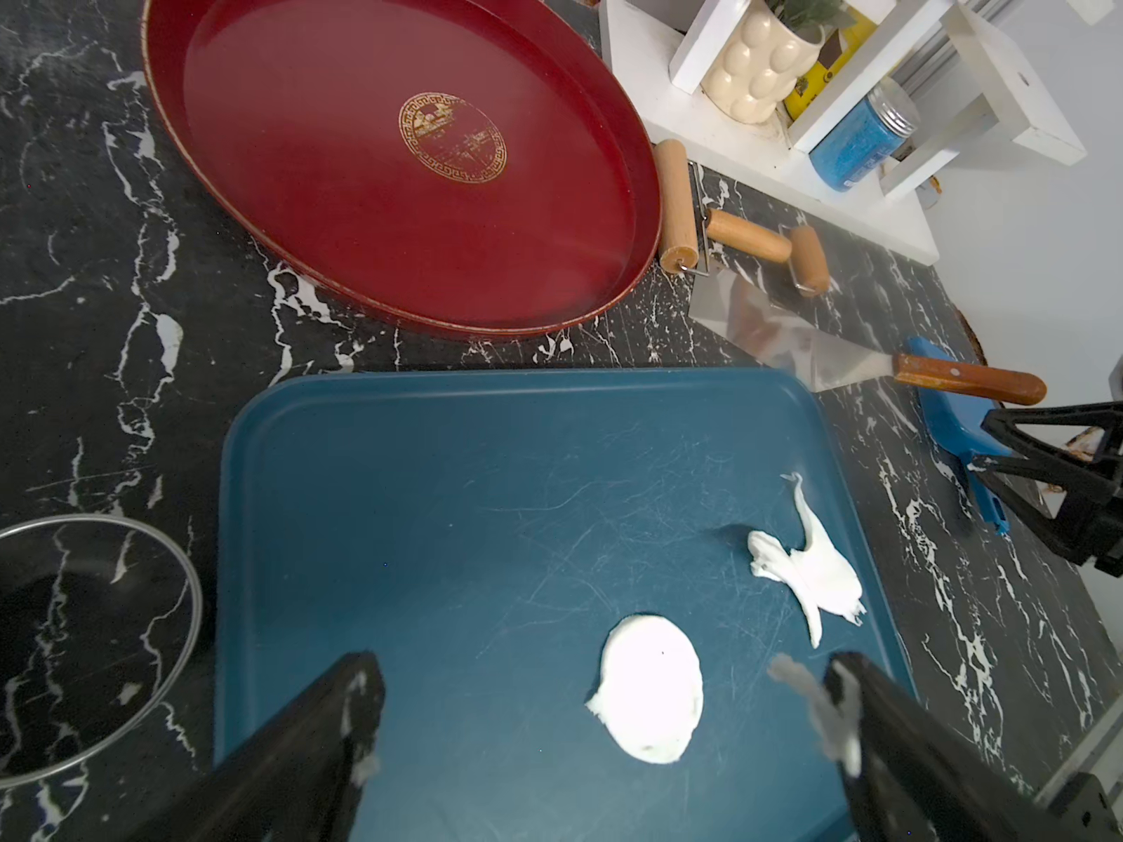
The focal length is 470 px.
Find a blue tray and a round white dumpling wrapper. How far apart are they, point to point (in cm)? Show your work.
Blue tray: pixel (454, 518), depth ≈ 23.0 cm
Round white dumpling wrapper: pixel (646, 703), depth ≈ 23.6 cm
Gap across the image ≈ 12.9 cm
Depth gap = 23.6 - 23.0 = 0.6 cm
Straight-line distance = sqrt(gap across the image^2 + depth gap^2) = sqrt(12.9^2 + 0.6^2) = 12.9 cm
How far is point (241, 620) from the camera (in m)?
0.182
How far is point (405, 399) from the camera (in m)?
0.240
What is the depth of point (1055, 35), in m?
0.541
